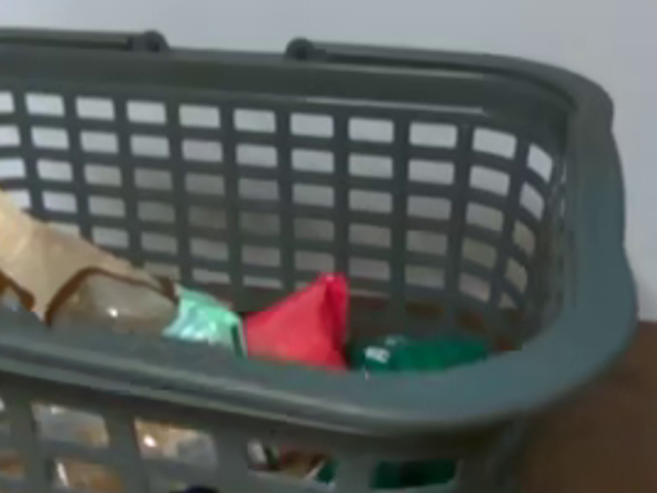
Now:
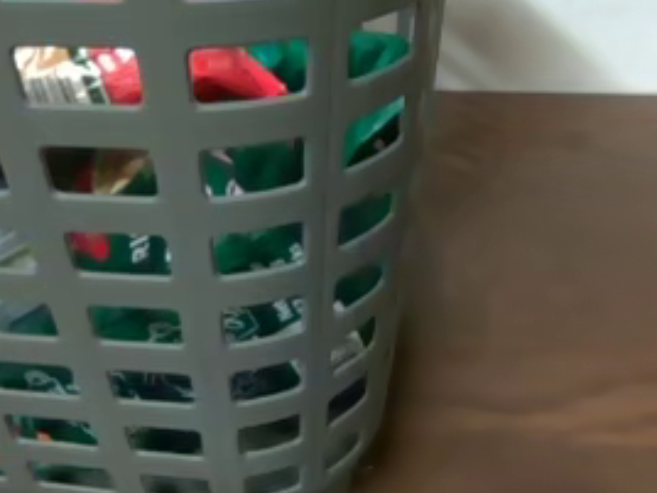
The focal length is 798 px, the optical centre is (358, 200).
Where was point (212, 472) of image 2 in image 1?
out of view
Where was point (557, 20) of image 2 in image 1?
hidden
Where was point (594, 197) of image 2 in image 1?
[641, 440]
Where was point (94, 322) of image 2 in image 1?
out of view
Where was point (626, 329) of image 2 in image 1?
out of view
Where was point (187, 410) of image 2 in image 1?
out of view
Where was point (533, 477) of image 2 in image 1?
out of view
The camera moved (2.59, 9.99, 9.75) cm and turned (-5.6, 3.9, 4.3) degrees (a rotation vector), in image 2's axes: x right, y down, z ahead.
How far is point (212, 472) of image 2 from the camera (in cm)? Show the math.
In image 1: out of view, so can't triangulate
Depth ~ 23.4 cm
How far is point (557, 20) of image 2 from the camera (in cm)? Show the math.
In image 1: hidden, so can't triangulate
Depth ~ 59.2 cm
